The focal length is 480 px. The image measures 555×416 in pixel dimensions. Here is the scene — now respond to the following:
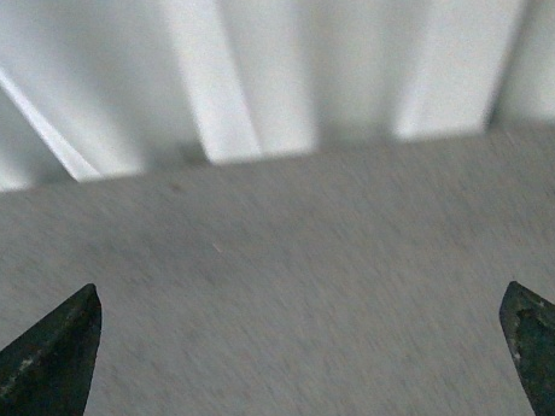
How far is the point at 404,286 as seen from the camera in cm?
40.3

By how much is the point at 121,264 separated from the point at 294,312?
0.17 m

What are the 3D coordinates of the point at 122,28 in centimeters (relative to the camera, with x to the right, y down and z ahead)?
(-12.1, -14.1, 36.7)

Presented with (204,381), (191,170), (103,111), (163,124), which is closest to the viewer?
(204,381)

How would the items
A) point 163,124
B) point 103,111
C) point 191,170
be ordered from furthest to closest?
point 191,170
point 163,124
point 103,111

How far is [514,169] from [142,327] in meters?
0.36

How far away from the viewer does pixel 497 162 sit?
1.512ft

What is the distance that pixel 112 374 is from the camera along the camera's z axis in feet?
1.27

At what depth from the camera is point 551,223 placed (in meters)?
0.42

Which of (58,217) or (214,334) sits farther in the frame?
(58,217)

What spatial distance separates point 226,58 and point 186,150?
6.06 inches

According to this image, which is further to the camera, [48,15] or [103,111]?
[103,111]

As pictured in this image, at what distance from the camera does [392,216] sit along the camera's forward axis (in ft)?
1.45

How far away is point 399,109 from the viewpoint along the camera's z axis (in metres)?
0.45

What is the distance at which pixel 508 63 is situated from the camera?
42.0cm

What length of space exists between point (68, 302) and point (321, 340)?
0.32 meters

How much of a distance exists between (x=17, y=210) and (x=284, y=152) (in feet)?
0.95

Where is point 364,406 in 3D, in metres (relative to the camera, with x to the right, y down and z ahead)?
(0.063, 0.144, 0.355)

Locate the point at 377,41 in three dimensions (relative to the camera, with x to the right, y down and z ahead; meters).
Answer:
(0.079, -0.133, 0.387)

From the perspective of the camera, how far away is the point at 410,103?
0.43 meters

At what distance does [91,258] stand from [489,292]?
35.3 centimetres

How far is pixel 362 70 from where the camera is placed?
41.4 cm

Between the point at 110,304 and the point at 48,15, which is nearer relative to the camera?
the point at 48,15
